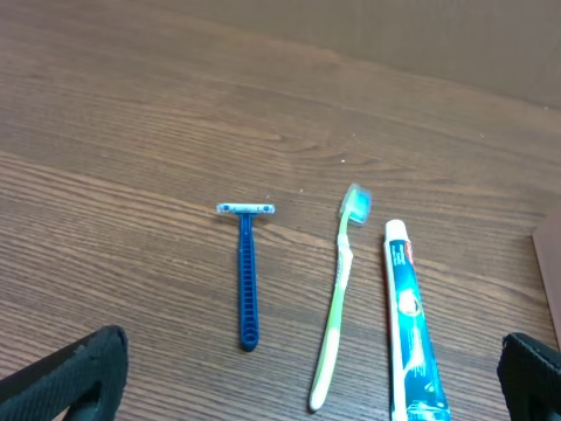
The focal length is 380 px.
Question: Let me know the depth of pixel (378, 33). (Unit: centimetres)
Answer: 53.7 cm or so.

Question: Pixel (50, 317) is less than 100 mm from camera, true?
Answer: No

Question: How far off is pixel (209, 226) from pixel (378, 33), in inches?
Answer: It comes to 16.0 in.

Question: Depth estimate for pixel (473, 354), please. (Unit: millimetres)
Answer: I'd say 243 mm.

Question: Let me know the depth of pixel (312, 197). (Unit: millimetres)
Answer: I'd estimate 336 mm.

